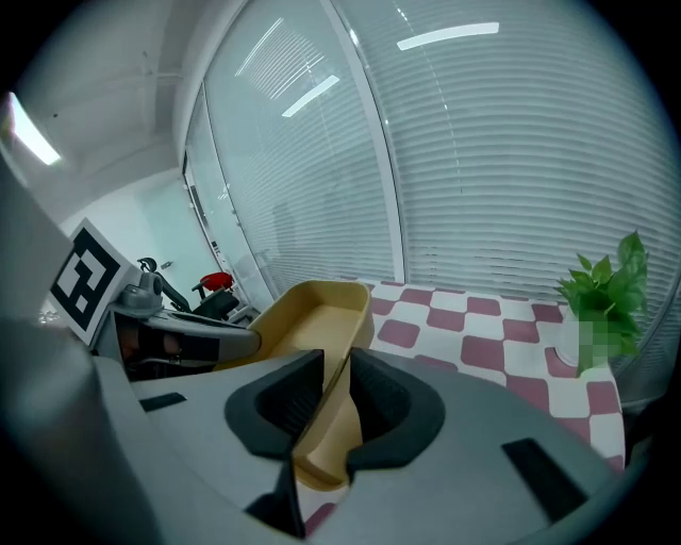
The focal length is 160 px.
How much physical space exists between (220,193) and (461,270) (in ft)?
5.042

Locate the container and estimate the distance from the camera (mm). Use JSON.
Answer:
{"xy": [310, 330], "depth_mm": 161}

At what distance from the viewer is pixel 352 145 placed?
40.3 centimetres

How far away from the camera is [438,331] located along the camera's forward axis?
296 millimetres

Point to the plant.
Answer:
(607, 294)

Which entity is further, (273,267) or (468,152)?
(273,267)

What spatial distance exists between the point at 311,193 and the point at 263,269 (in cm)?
81.8

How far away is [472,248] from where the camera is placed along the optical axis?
13.72 inches

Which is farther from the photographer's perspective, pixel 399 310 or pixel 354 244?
pixel 354 244

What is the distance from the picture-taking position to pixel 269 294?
4.297 feet

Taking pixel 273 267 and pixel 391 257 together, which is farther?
pixel 273 267

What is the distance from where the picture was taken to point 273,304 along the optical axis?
0.163 metres

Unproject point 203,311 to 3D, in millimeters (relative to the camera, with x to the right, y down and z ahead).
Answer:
(-1233, 387, 1179)

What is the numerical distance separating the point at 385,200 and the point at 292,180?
1.351 feet

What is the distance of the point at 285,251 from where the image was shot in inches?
34.13

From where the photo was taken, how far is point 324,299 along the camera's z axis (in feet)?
0.600

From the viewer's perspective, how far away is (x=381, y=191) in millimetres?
427

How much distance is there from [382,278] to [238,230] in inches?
43.73

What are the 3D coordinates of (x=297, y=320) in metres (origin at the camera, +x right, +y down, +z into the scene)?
(-0.049, 0.061, 0.179)
